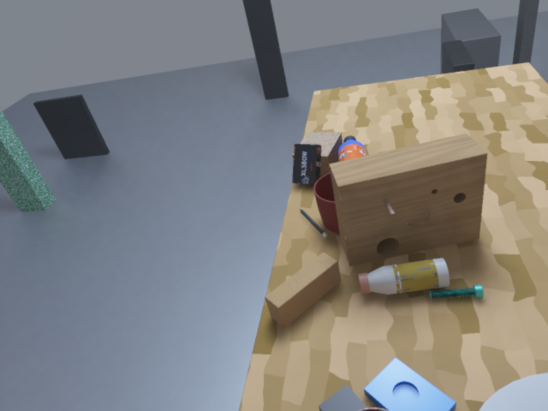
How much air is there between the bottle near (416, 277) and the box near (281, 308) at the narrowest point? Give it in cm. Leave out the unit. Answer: 3.1
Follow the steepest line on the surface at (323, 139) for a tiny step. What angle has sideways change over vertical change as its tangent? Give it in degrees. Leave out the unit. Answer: 90
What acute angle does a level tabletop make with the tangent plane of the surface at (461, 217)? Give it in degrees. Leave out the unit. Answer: 90
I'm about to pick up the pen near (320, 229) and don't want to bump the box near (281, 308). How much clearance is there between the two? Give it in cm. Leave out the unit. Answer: 8.5
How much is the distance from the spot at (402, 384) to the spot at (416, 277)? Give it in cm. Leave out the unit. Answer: 15.5
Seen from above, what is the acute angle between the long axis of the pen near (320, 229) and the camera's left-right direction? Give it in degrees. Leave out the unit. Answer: 65
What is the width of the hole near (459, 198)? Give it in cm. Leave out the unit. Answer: 1.9
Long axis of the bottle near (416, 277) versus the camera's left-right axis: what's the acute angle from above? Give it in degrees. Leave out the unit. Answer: 0
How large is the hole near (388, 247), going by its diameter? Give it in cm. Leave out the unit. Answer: 3.8
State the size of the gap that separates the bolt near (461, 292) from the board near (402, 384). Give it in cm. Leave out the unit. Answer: 11.6
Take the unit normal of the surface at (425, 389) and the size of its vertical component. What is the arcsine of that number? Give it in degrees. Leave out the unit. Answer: 90
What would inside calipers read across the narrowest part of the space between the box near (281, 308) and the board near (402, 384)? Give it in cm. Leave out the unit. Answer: 15.3
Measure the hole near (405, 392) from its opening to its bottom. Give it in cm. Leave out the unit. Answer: 0.7
